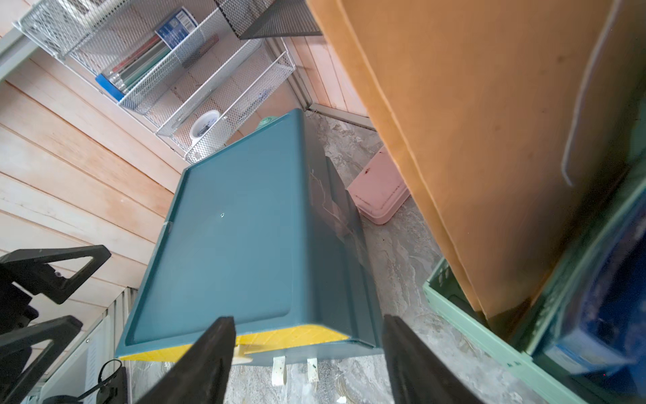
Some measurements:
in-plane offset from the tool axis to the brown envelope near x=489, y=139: 9 cm to the right and 6 cm up.
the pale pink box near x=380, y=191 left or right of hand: Right.
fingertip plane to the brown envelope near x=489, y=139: 5 cm.
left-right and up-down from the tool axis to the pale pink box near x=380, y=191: 11 cm to the right and 7 cm down.
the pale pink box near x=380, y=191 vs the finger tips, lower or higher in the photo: Higher.
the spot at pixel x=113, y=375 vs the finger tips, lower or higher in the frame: Lower.
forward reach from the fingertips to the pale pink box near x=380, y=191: 28 cm.
